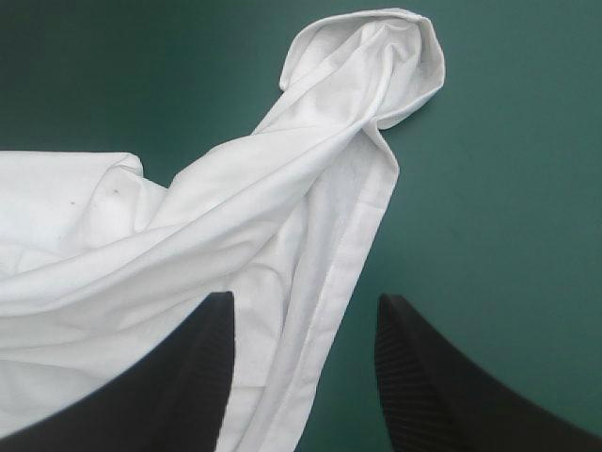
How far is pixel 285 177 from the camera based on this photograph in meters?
0.325

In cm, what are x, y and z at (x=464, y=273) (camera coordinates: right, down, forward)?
(10.9, 4.6, 30.9)

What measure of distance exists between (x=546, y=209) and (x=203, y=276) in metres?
0.233

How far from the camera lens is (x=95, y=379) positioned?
12.71 inches

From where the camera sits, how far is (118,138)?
1.128 ft

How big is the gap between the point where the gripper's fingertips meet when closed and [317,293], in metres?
0.195

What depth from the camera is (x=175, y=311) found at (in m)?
0.327

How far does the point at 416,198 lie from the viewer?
31.7cm

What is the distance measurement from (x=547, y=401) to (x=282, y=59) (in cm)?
28.7

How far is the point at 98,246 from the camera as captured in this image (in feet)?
1.084

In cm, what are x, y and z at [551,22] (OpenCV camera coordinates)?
(17.0, -12.3, 31.6)

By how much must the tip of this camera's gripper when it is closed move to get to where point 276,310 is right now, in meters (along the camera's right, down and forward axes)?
(-0.017, 0.040, 0.192)

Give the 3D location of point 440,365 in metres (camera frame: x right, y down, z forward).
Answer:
(0.025, 0.029, 0.084)

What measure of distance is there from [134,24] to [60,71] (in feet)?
0.217

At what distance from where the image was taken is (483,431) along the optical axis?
0.210 ft

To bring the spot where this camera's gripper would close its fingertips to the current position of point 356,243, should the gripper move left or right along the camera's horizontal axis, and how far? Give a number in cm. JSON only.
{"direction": "right", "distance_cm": 3.7}

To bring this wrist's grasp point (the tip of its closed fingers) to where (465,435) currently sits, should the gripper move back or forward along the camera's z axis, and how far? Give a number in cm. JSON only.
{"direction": "back", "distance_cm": 5.9}

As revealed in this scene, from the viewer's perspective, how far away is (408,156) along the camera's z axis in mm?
320

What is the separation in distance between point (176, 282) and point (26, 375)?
121 mm

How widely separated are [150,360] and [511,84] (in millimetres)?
307

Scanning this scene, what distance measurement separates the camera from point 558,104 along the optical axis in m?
0.311

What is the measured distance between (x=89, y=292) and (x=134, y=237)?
0.152 feet

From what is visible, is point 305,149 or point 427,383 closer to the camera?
point 427,383

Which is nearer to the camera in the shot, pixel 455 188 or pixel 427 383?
pixel 427 383
